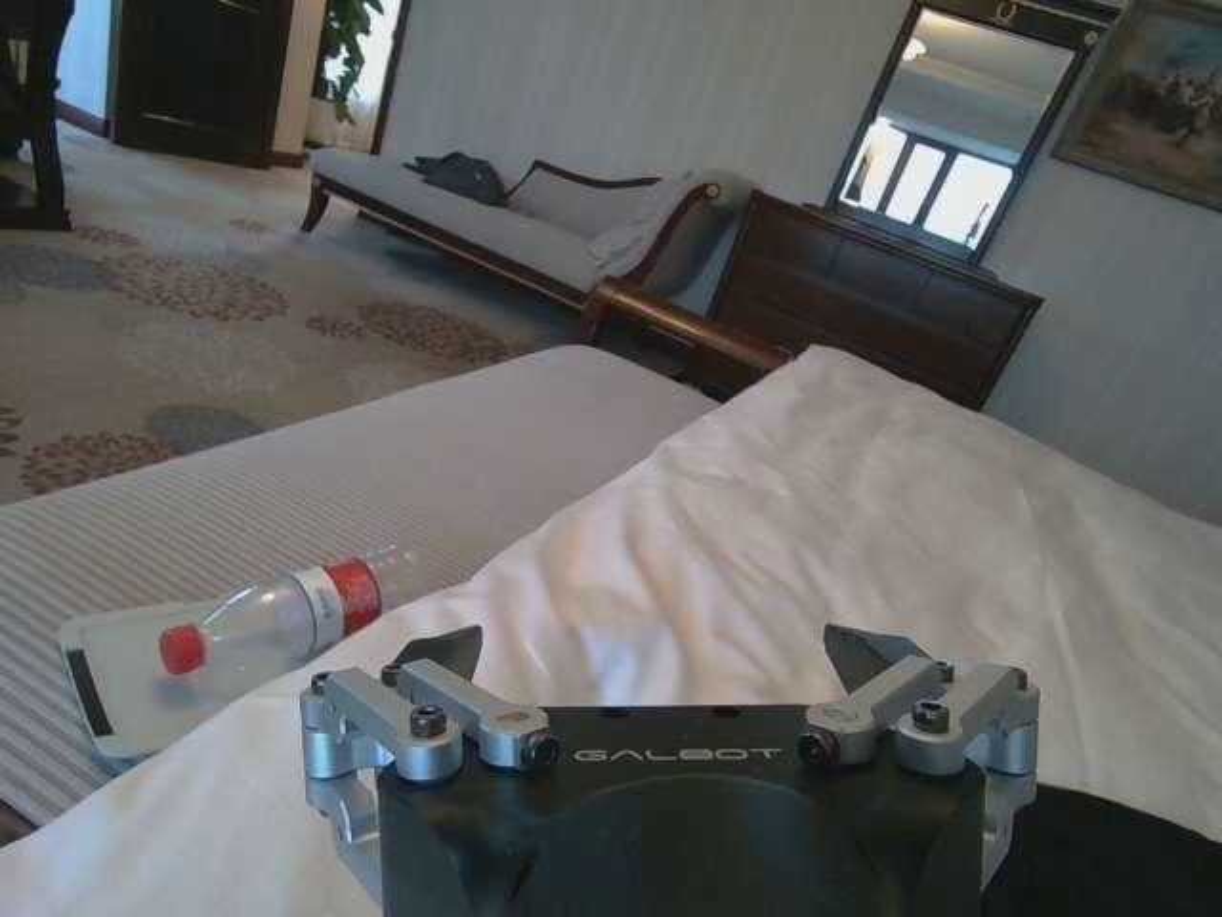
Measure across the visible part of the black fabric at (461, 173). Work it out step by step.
Real span ≈ 44.3 cm
Endpoints: (417, 158), (505, 189)
Apparent span = √((505 - 417)² + (189 - 158)²) = 93 px
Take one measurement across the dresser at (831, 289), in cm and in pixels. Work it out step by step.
Real span ≈ 108.9 cm
Endpoints: (732, 252), (1008, 357)
Apparent span = √((1008 - 732)² + (357 - 252)²) = 295 px
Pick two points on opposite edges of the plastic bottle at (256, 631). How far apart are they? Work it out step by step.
Real span ≈ 20.0 cm
Endpoints: (162, 663), (421, 577)
Apparent span = √((421 - 162)² + (663 - 577)²) = 273 px
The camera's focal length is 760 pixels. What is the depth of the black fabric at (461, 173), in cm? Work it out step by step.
Distance = focal length · real span / apparent span = 760 · 44.3 / 93 = 362.0 cm
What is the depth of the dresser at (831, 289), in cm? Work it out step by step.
Distance = focal length · real span / apparent span = 760 · 108.9 / 295 = 280.6 cm
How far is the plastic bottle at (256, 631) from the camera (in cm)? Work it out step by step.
Distance = focal length · real span / apparent span = 760 · 20.0 / 273 = 55.7 cm
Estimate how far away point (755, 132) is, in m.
3.195
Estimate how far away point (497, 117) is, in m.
3.571
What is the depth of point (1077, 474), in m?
1.299
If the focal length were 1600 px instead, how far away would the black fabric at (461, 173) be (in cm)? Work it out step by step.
Distance = focal length · real span / apparent span = 1600 · 44.3 / 93 = 762.2 cm
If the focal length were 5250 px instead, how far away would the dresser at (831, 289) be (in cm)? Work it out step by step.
Distance = focal length · real span / apparent span = 5250 · 108.9 / 295 = 1938.1 cm
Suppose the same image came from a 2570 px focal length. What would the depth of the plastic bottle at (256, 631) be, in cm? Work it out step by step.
Distance = focal length · real span / apparent span = 2570 · 20.0 / 273 = 188.3 cm
